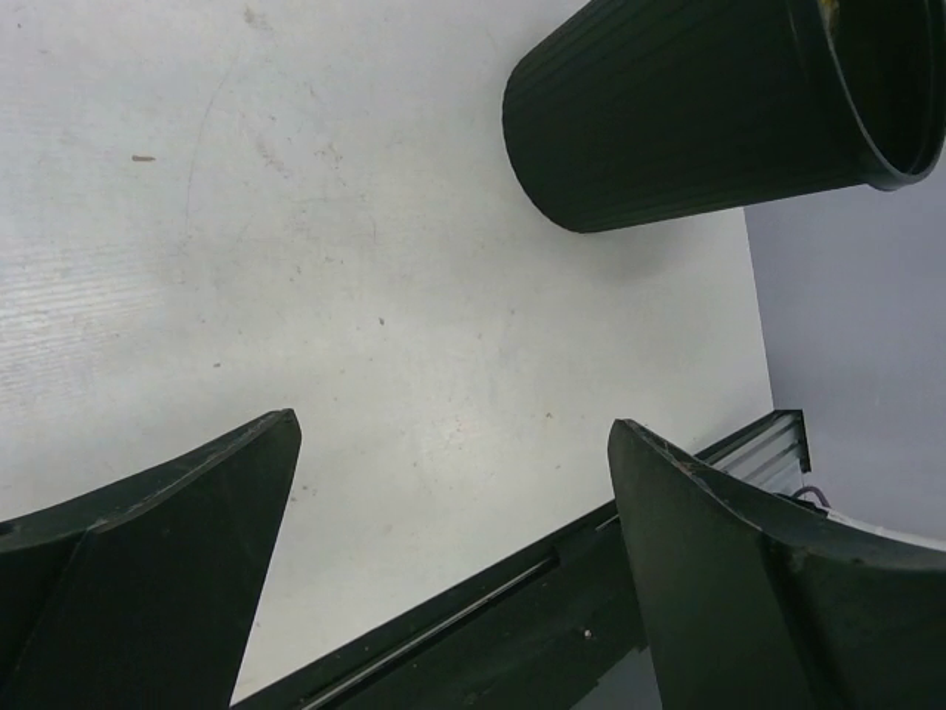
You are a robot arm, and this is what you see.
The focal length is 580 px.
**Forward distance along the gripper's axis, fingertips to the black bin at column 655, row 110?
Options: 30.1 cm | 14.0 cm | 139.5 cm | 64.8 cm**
30.1 cm

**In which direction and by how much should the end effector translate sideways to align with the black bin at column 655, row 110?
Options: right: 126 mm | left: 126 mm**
right: 126 mm

